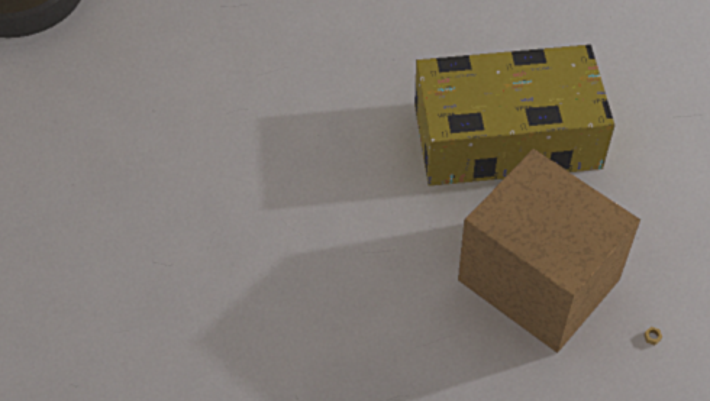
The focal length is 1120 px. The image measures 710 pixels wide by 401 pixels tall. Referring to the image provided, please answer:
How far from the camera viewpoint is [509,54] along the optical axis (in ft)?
3.318

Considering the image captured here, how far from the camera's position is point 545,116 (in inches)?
38.22

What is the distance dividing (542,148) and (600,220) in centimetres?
12.8

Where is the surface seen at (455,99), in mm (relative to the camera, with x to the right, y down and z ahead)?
(89, -90, 984)

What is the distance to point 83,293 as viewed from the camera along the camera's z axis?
0.963m

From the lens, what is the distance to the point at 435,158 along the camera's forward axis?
0.979 m

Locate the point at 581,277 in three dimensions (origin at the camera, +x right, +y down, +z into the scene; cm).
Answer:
(17.3, 5.9, 84.7)

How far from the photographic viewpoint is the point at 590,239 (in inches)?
34.06

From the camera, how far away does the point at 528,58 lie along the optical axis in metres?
1.008

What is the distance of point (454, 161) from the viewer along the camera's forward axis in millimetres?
986

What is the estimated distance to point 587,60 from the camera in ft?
3.299

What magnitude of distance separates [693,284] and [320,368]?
1.073 ft
